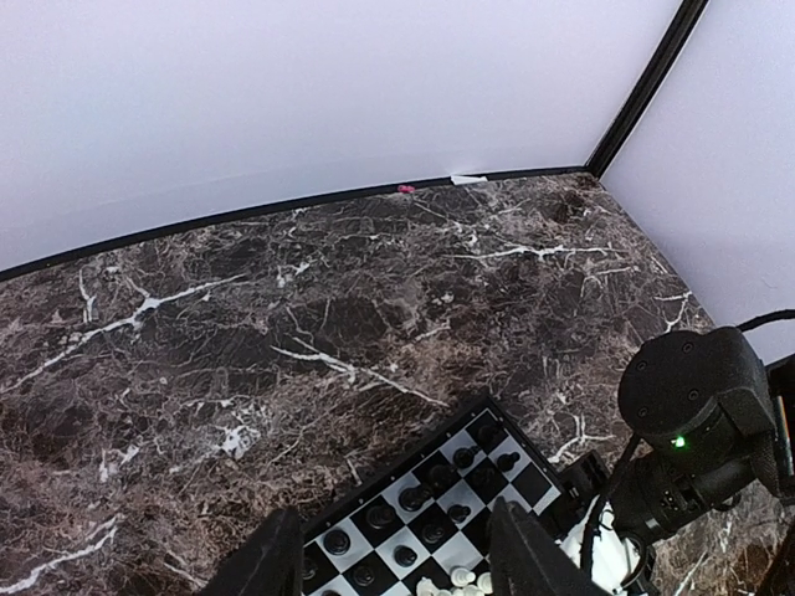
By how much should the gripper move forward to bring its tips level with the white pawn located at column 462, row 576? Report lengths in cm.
Approximately 10.3 cm.
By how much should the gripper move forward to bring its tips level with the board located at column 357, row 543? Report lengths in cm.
Approximately 12.2 cm.
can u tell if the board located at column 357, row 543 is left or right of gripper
Left.
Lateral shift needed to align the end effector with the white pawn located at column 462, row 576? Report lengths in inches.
Right: 2.2 in.
